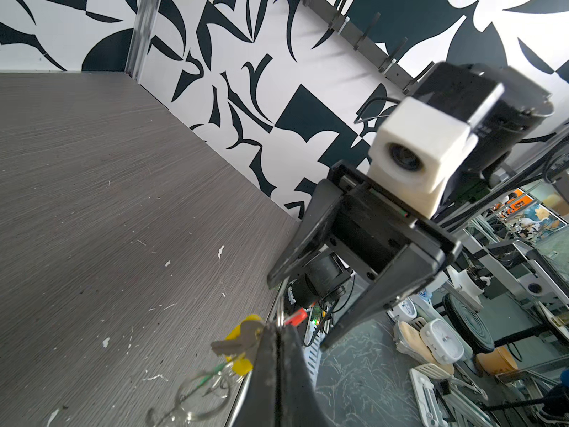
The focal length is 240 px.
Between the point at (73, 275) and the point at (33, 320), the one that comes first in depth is the point at (33, 320).
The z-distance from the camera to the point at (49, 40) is 20.4 inches.
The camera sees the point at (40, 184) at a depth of 14.7 inches.
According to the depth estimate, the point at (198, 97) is 29.2 inches from the camera.
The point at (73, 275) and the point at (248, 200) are 16.3 inches apart.
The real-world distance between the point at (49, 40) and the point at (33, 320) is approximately 23.5 inches.
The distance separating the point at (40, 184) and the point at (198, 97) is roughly 19.4 inches.
